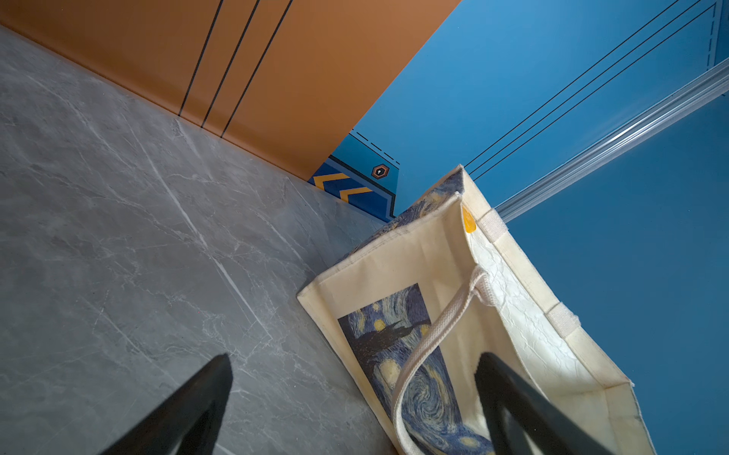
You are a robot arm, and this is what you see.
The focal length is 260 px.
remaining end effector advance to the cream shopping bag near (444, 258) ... 16.4 cm
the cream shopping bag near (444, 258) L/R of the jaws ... right
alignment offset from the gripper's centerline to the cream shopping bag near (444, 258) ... right: 9.3 cm, down: 6.6 cm
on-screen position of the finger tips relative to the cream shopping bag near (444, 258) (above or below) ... below
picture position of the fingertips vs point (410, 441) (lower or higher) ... higher
